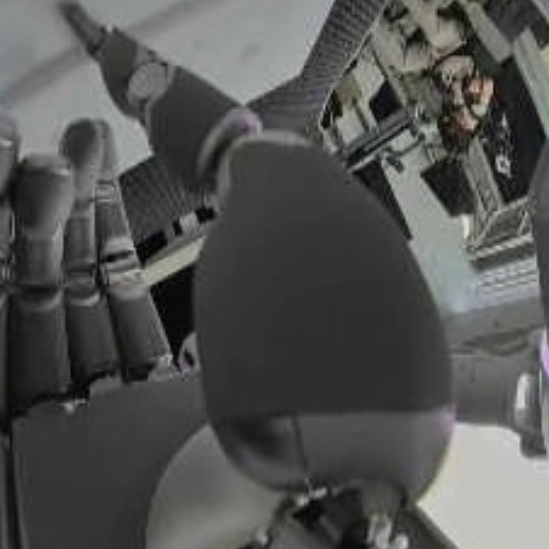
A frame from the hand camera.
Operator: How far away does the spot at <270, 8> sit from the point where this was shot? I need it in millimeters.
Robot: Approximately 168 millimeters.
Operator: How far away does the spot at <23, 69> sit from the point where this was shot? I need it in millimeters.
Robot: Approximately 101 millimeters.
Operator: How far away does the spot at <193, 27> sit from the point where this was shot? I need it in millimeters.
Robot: Approximately 143 millimeters.
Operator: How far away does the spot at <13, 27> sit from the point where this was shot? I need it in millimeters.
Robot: Approximately 80 millimeters.
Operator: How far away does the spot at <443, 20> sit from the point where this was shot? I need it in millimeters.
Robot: Approximately 1862 millimeters.
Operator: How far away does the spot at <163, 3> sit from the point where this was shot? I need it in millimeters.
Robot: Approximately 123 millimeters.
